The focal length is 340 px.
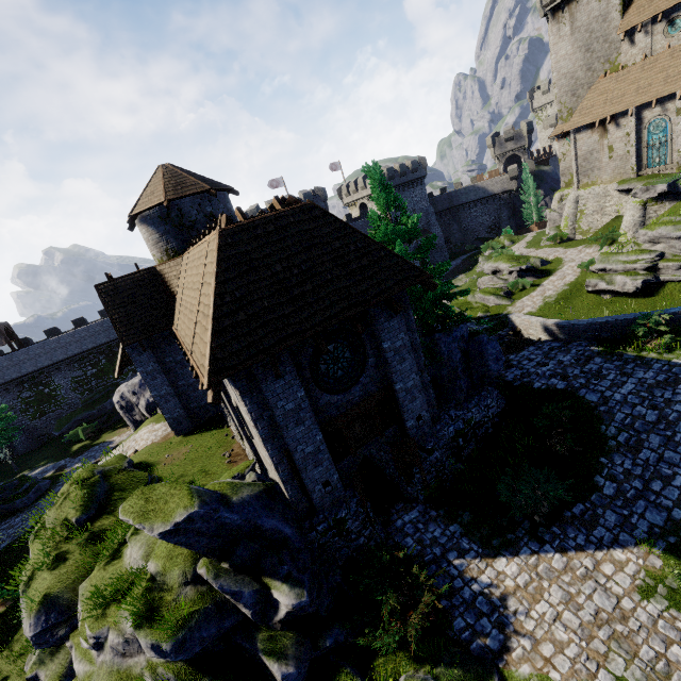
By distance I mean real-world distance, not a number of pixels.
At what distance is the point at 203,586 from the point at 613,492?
11.9 meters

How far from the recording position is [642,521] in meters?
9.45

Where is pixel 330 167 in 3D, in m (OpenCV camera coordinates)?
(-1.71, -29.18, 57.47)

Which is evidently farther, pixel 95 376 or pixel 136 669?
pixel 95 376

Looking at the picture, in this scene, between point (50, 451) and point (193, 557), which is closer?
point (193, 557)

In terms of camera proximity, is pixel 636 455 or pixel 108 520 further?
pixel 108 520

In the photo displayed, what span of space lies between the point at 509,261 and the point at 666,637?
2883cm

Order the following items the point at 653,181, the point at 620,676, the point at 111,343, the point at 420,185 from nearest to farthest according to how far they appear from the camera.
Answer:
the point at 620,676, the point at 653,181, the point at 111,343, the point at 420,185

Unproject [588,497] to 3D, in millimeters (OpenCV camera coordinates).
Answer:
(7553, 4771, 10352)

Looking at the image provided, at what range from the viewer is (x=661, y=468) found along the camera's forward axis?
10.0 m

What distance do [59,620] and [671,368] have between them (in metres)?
22.1

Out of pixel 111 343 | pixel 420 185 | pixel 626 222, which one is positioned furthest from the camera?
pixel 420 185

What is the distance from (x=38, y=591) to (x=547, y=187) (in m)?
70.4

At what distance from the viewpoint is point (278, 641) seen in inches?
323

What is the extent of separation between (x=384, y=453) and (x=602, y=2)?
43.1m

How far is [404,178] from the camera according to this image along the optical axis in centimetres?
5438

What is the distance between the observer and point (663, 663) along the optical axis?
735 centimetres

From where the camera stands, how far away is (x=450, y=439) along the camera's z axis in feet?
40.1

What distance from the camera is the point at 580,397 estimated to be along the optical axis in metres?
12.6

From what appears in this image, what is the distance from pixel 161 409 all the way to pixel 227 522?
12087 mm

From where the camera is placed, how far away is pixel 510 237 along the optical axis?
47.4 meters

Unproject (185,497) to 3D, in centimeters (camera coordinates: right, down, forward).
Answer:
(-397, 403, 874)

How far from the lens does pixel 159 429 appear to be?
21828mm
